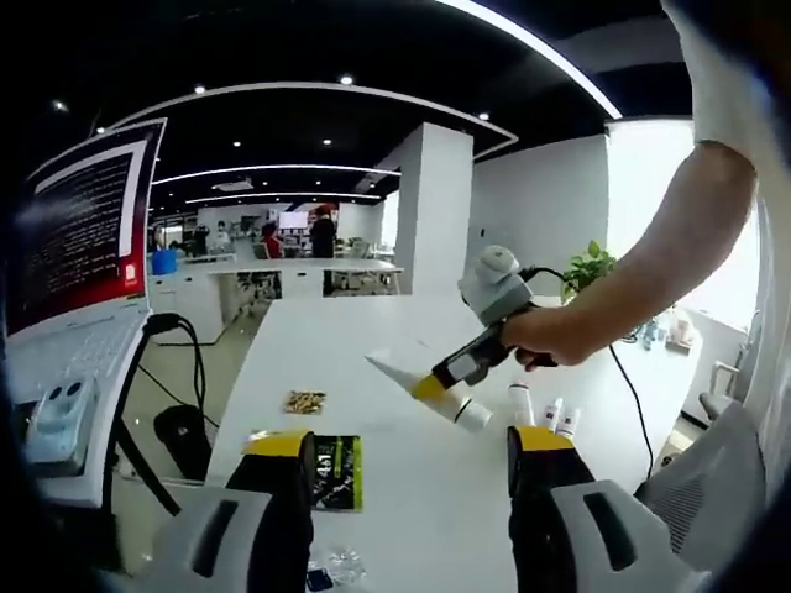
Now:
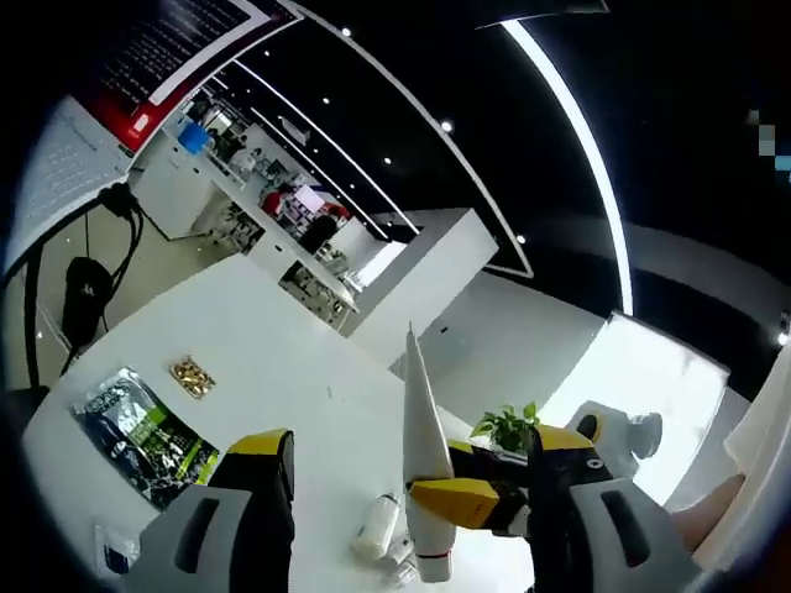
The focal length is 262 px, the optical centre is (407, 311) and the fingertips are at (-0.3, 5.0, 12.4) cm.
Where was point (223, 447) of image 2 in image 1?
[360, 433]
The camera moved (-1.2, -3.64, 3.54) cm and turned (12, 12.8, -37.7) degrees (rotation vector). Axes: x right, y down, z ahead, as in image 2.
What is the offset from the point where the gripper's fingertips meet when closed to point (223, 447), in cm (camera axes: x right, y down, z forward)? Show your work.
Same point in image 1: (360, 433)
Lens distortion: too large to triangulate
Depth by eye ~ 22.6 cm
Right of the camera ~ -22.4 cm
Down from the camera ~ 16.5 cm
From the fingertips = (right, down, depth) - fingertips = (-22.4, 16.5, 22.6) - (-0.3, 5.0, 12.4) = (-22.1, 11.5, 10.2) cm
Between the fingers? no
